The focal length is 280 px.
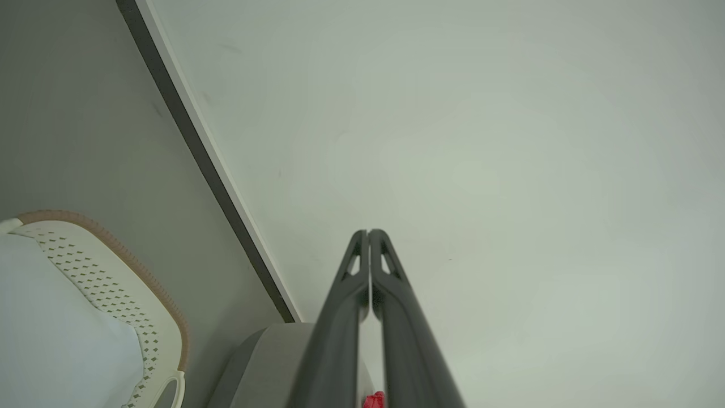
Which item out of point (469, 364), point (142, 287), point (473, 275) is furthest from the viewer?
point (469, 364)

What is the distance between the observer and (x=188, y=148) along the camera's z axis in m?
0.660

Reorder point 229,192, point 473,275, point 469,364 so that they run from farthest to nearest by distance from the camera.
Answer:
1. point 469,364
2. point 473,275
3. point 229,192

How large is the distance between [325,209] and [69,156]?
1.606 ft

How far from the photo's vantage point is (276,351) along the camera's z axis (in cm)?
65.4

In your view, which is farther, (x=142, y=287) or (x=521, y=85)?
(x=521, y=85)

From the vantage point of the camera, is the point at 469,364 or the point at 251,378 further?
the point at 469,364

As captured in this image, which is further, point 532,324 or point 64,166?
point 532,324

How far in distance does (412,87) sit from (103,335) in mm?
668

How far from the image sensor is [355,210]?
0.724 meters

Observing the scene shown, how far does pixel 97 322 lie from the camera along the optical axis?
14.85 inches

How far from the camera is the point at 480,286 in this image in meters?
0.834

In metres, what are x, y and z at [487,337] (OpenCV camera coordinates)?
(0.439, 0.426, 0.960)

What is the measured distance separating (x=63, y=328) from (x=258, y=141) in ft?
1.532

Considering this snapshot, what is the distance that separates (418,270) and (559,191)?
1.356 ft

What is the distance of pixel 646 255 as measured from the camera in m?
0.718

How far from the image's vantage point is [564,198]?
65.4 centimetres

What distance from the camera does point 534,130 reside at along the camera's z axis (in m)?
0.578

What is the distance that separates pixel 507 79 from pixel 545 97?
0.089m

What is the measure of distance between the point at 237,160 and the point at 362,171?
30.8 cm

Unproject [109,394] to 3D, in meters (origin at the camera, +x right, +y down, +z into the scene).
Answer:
(-0.368, 0.258, 0.376)

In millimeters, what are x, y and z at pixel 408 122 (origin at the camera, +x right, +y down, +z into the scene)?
(96, -202, 590)

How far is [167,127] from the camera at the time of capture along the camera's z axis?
610 mm
